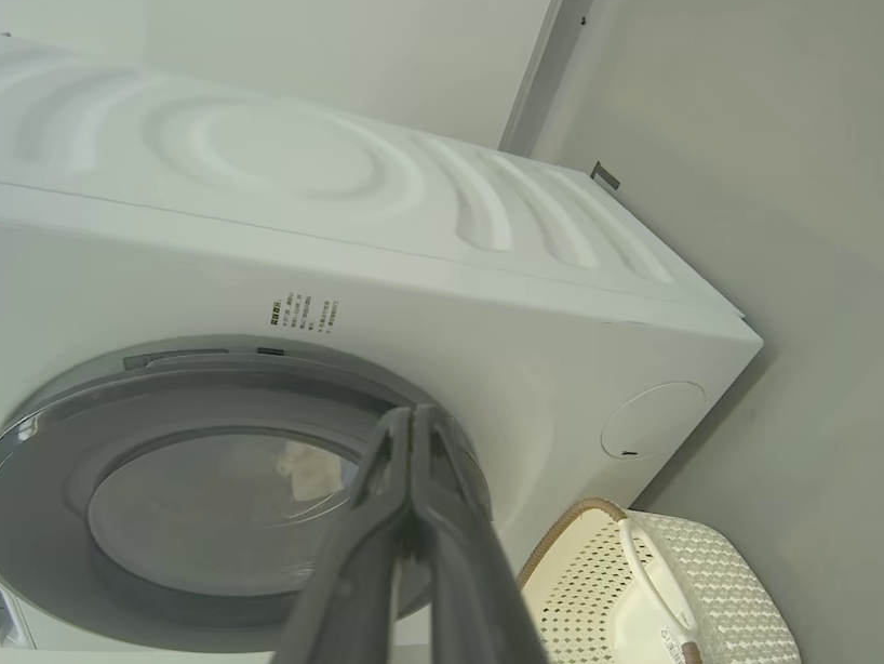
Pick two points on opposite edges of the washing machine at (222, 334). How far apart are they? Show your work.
True span ≈ 68.7 cm
Edge pixels: (153, 647), (275, 96)
Apparent span = √((275 − 153)² + (647 − 96)²) = 564 px
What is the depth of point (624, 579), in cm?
64.0
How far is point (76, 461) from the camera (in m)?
0.43
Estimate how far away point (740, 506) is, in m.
0.54
